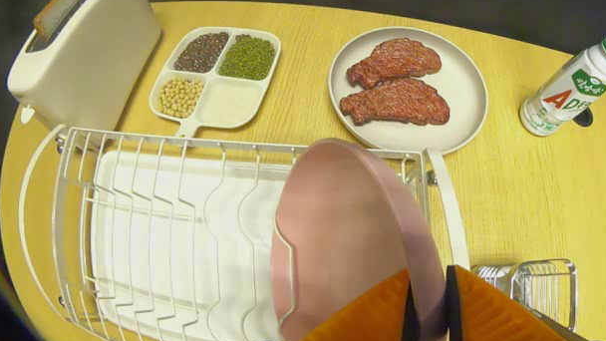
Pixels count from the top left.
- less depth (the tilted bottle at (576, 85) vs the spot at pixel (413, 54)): tilted bottle at (576, 85)
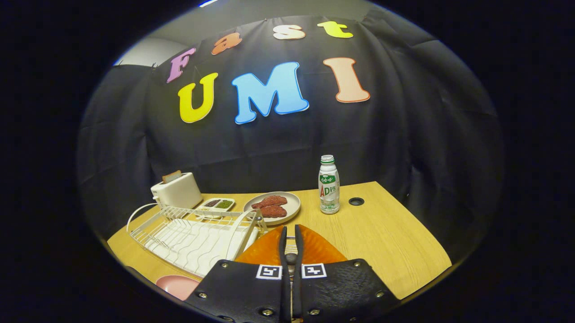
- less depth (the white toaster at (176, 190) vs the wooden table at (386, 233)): wooden table
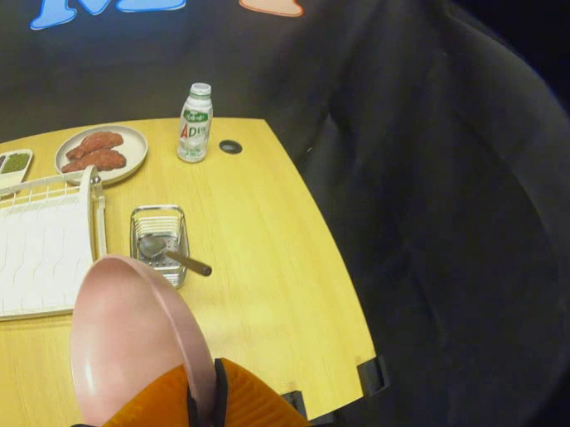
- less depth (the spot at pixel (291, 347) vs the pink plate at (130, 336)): pink plate at (130, 336)
